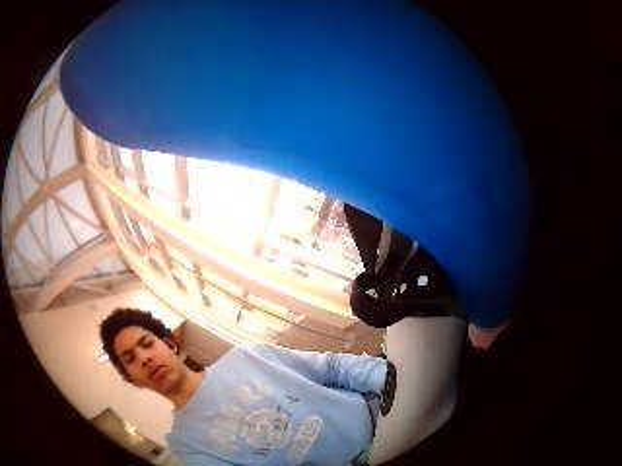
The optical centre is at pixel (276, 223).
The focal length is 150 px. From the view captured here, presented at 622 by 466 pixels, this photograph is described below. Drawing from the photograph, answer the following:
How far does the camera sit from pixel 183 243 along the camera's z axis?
4.432ft

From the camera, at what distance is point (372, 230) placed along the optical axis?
1.585 ft

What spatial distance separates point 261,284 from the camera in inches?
47.06

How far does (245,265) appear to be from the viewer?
1354mm

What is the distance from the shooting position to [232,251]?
1.39 metres

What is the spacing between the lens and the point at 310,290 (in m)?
1.24

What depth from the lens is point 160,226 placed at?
1397mm

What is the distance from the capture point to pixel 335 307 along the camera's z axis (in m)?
1.11

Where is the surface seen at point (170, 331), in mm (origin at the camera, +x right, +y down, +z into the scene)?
(-312, 321, 318)

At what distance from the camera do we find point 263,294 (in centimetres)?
123.5
